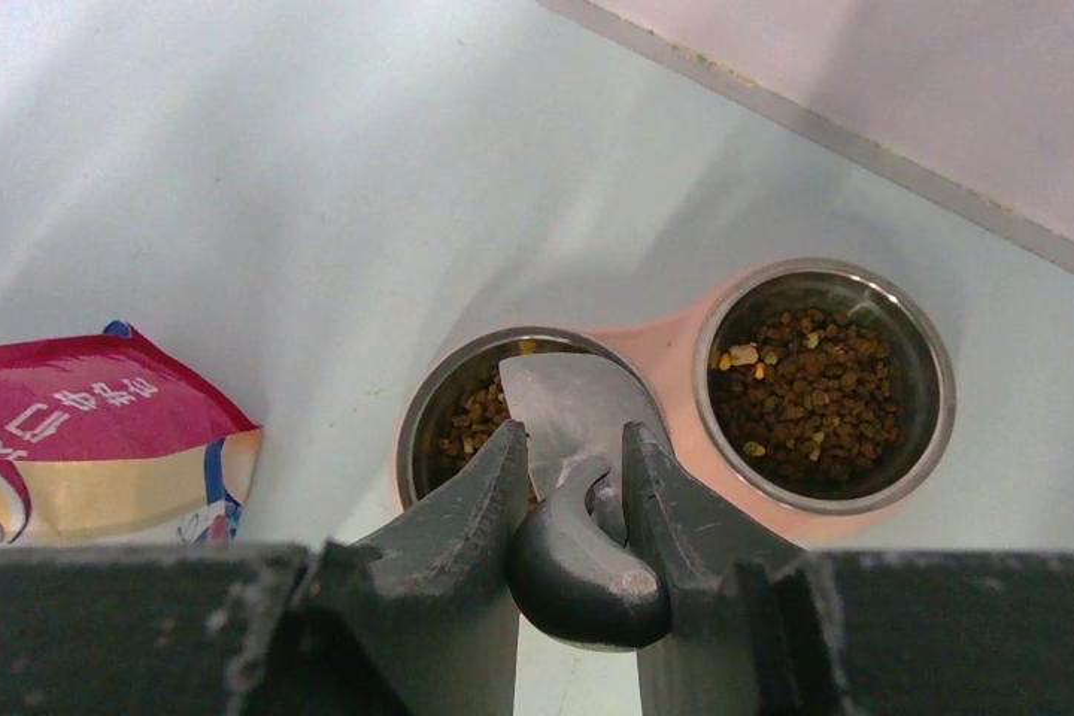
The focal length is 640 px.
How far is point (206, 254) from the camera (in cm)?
39.5
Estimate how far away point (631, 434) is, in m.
0.135
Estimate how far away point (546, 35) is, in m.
0.439
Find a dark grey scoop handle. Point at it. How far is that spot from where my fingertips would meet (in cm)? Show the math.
Where the fingertips would meet: at (573, 436), depth: about 14.9 cm
Dark grey scoop handle: at (591, 595), depth: about 9.3 cm
Forward = object depth - fingertip depth = 9.3 - 14.9 = -5.6 cm
Right of the fingertips: about 0.3 cm
Down from the fingertips: about 1.6 cm
Total distance = sqrt(forward^2 + right^2 + down^2) = sqrt((-5.6)^2 + 0.3^2 + 1.6^2) = 5.8 cm
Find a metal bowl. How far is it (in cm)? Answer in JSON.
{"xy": [824, 284], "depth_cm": 34.6}
